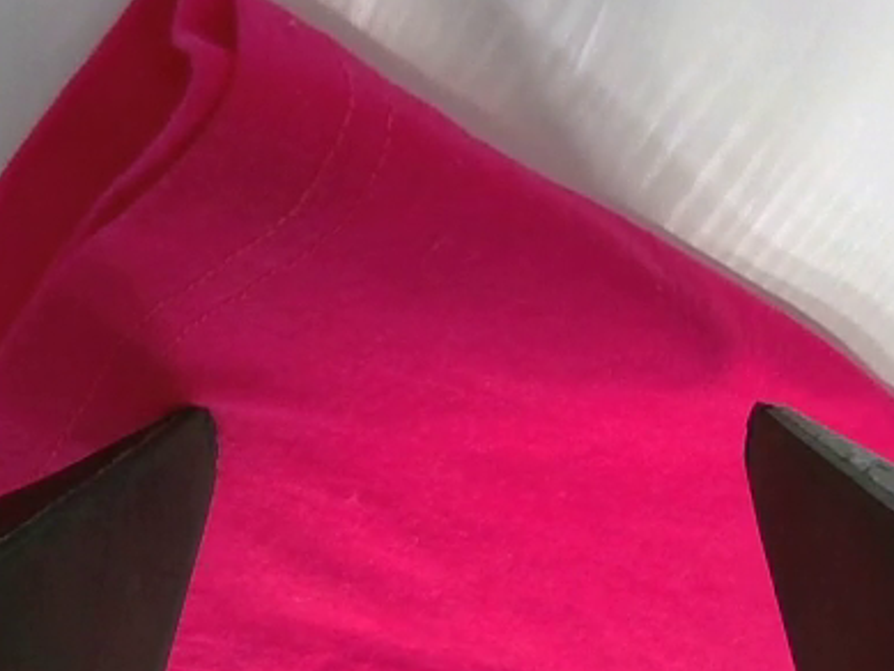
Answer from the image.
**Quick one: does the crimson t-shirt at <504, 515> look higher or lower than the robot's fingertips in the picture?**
Lower.

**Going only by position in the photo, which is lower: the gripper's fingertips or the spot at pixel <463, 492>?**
The spot at pixel <463, 492>.

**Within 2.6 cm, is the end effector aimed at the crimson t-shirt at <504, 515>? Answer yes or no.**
No.

